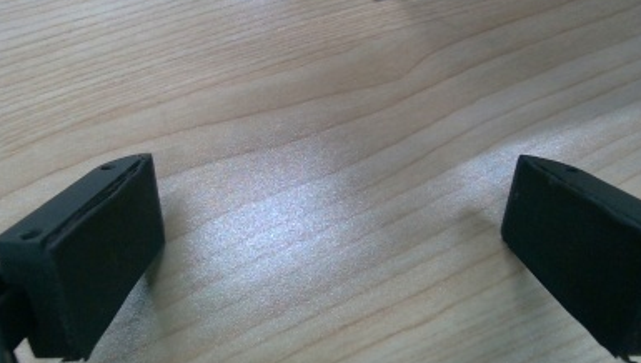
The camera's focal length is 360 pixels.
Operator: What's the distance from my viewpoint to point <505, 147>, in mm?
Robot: Roughly 110 millimetres.
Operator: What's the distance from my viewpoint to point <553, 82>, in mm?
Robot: Roughly 120 millimetres.
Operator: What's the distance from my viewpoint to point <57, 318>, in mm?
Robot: Roughly 56 millimetres.
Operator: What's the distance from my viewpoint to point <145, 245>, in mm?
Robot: Roughly 77 millimetres.
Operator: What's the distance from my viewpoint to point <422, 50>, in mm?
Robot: Roughly 123 millimetres.
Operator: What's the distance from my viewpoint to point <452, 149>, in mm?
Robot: Roughly 109 millimetres.
